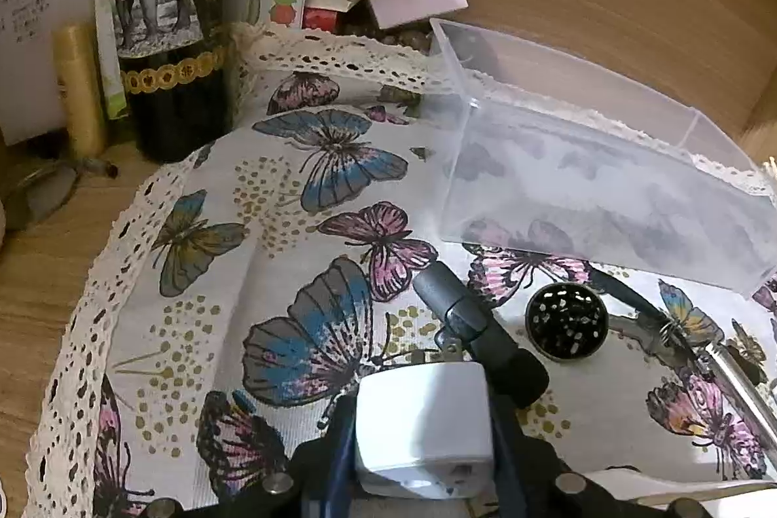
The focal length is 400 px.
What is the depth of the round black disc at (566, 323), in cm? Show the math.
Actual size: about 3.2 cm
Edge pixels: (566, 283), (566, 360)
Size in pixels = 360 - 283 = 77 px
Depth = focal length * actual size / size in pixels = 400 * 3.2 / 77 = 16.6 cm
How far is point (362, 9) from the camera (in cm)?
23.8
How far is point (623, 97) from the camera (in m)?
0.276
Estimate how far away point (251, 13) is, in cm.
19.4
